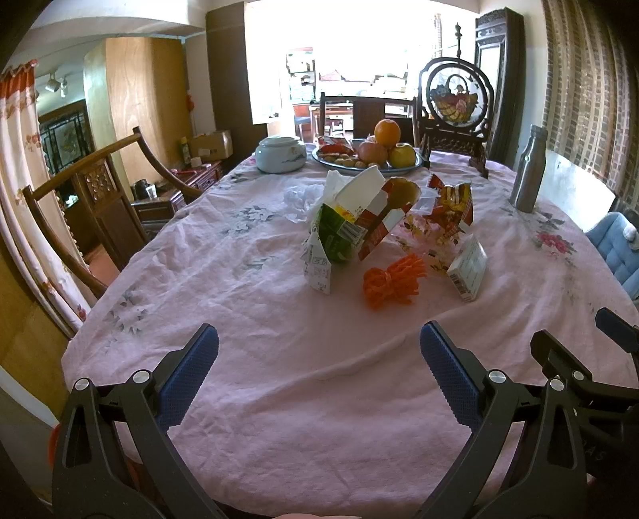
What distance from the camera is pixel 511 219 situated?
390 millimetres

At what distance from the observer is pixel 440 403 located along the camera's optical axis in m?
0.16

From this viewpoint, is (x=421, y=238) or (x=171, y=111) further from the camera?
(x=171, y=111)

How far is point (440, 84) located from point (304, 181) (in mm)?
488

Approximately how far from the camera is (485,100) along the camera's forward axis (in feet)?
1.64

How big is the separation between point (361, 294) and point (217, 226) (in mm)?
265

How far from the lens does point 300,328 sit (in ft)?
0.76

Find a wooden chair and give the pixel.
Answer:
(83, 199)

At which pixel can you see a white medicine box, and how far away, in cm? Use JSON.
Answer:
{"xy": [469, 263], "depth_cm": 25.6}

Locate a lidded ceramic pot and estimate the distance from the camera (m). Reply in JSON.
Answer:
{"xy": [279, 153], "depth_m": 0.557}

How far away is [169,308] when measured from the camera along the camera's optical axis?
0.24 m

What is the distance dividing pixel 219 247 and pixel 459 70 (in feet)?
2.48

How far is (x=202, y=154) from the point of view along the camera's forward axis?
2.02 metres

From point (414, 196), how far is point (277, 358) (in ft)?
0.69

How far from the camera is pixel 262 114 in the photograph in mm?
2306

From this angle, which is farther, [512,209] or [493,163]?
[493,163]

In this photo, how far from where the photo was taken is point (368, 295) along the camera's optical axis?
0.24 meters

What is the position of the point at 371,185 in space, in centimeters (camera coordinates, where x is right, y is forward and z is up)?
(6.7, 30.9, 9.1)

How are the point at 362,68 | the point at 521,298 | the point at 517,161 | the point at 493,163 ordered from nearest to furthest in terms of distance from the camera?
the point at 521,298 → the point at 493,163 → the point at 517,161 → the point at 362,68

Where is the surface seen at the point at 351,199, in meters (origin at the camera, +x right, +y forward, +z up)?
(0.041, 0.317, 0.074)

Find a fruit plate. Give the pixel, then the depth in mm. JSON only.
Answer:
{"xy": [413, 165], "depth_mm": 578}

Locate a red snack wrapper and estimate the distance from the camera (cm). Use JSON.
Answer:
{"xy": [455, 208], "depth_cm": 28.4}
